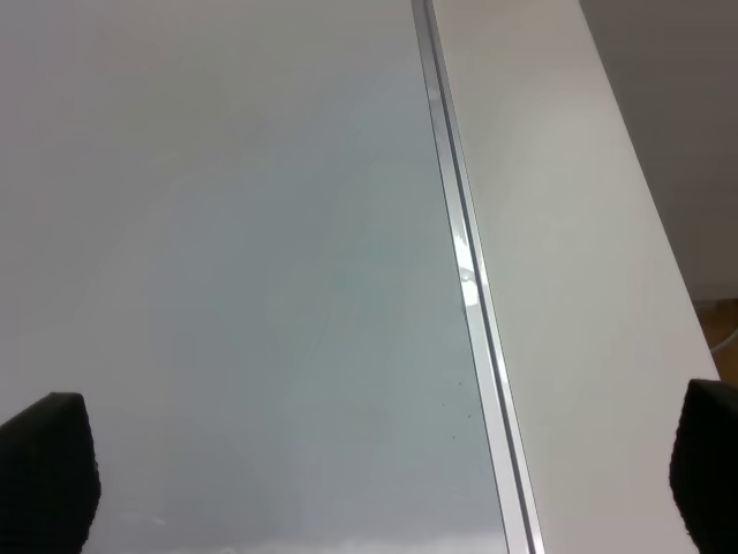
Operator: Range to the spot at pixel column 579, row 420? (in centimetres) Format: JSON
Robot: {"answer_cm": 41.8}
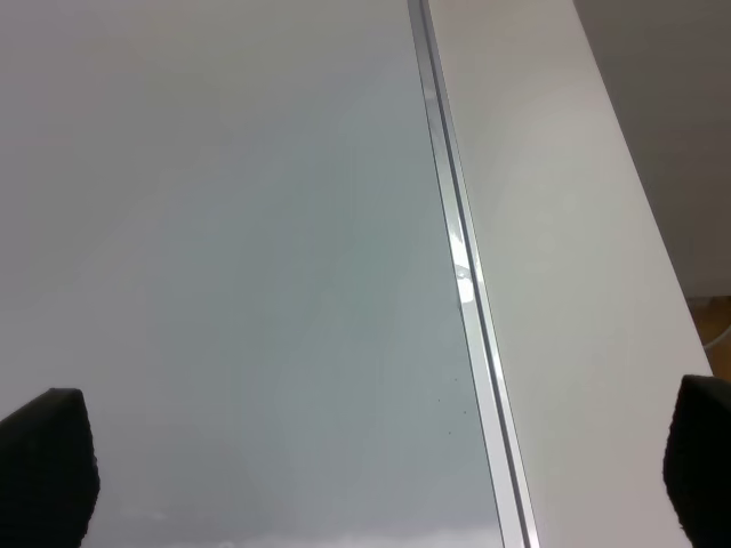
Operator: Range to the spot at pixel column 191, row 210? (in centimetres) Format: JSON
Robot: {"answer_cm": 48.4}
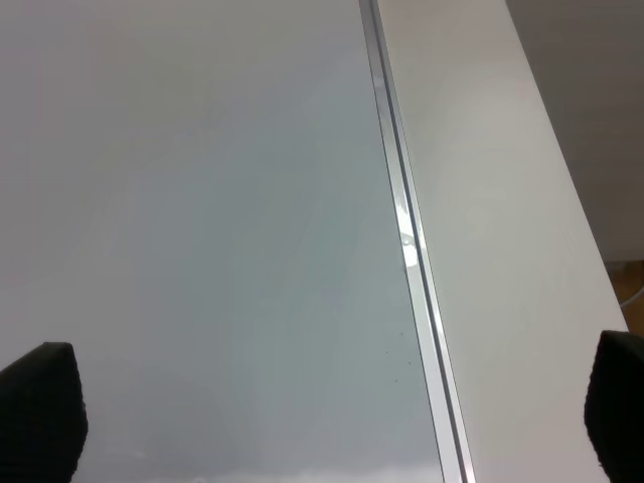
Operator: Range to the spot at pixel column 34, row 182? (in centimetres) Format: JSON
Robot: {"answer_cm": 47.2}
